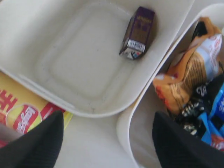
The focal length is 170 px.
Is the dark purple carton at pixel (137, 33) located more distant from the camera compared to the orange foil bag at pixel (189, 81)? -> yep
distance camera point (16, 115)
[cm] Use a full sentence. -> Relative to the camera, point (16, 115) sits at a depth of 22.5 centimetres.
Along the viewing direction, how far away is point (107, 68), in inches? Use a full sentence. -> The range from the camera to point (107, 68) is 12.5 inches.
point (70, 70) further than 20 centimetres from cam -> yep
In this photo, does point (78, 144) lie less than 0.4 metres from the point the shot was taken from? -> yep
